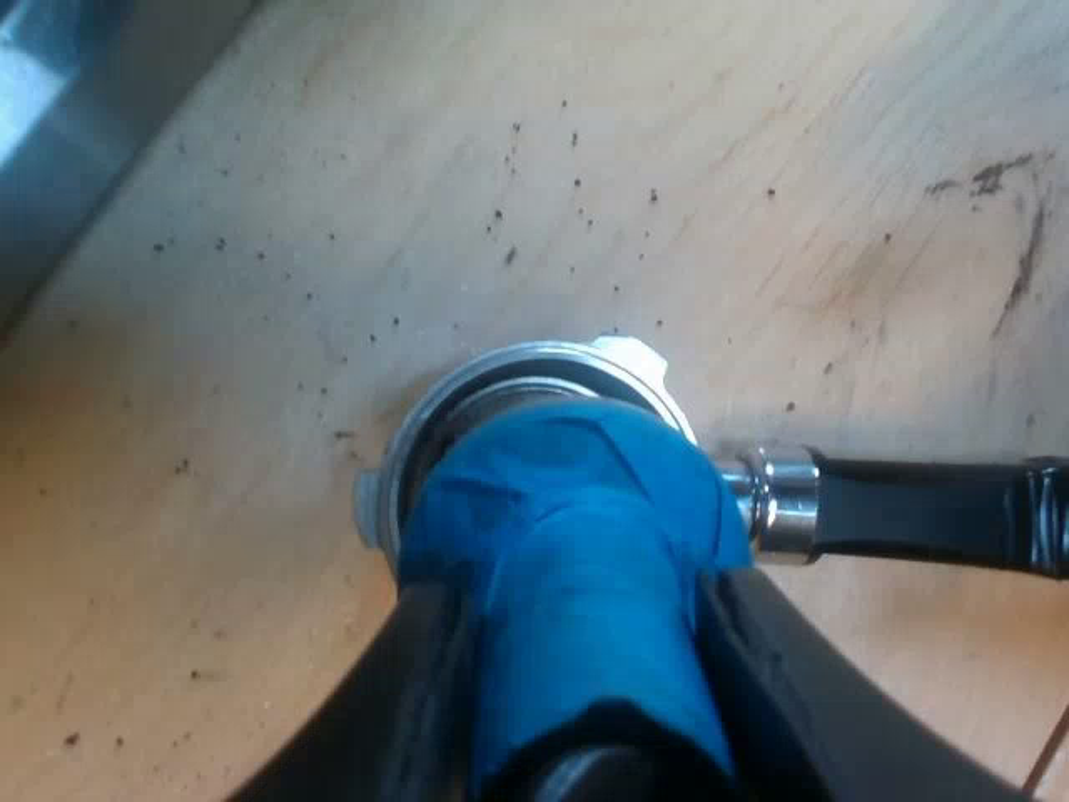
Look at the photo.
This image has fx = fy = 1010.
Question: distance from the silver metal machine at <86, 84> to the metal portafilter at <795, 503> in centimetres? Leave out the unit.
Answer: 15.1

